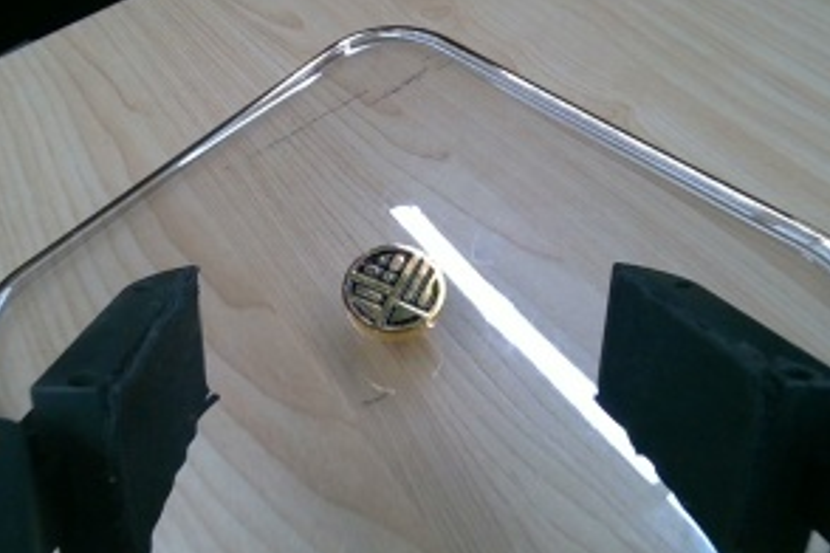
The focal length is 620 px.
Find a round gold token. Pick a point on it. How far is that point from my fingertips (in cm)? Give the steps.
Where the fingertips would meet: pixel (397, 295), depth ≈ 11.2 cm
Round gold token: pixel (393, 283), depth ≈ 19.5 cm
Ahead = object depth − fingertip depth = 19.5 − 11.2 = 8.3 cm
Right of the fingertips ≈ 0.5 cm
Down from the fingertips ≈ 0.1 cm
Total distance = √(ahead² + right² + down²) = √(8.3² + 0.5² + 0.1²) = 8.3 cm
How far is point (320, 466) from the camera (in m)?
0.194
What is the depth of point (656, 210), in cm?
23.3
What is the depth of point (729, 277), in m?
0.215
